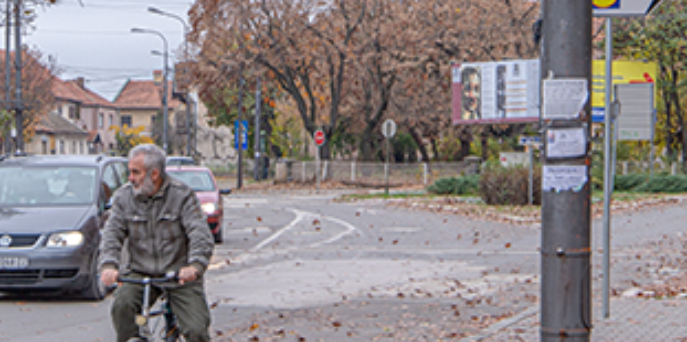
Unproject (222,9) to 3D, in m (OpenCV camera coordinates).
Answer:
(-5.97, -7.91, 68.06)

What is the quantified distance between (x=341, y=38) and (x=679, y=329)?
54.5m

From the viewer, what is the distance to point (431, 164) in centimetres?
7328

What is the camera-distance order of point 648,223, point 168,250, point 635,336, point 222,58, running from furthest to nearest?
point 222,58 → point 648,223 → point 635,336 → point 168,250

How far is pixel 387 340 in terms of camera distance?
41.3ft

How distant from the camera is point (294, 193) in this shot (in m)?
65.8

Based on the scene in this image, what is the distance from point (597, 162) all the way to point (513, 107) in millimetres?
8418

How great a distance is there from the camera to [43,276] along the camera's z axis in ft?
49.7

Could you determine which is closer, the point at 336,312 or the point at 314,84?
the point at 336,312

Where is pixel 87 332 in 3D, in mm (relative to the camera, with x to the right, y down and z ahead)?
(-2381, 1498, 12807)

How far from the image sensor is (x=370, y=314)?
14.8 meters

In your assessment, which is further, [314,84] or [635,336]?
[314,84]

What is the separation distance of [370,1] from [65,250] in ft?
170

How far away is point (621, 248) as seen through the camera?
25.7 m

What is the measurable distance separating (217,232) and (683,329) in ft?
50.8

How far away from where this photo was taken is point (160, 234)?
7.46 m

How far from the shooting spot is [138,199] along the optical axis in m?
7.51

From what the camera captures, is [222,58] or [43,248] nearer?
[43,248]

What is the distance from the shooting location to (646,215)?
39.5 meters

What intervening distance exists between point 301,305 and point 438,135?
60.6 metres

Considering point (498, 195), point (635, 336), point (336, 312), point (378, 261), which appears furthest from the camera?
point (498, 195)

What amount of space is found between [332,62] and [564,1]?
196 feet

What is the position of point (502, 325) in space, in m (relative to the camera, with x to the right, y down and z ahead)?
(1.50, 1.46, 13.10)
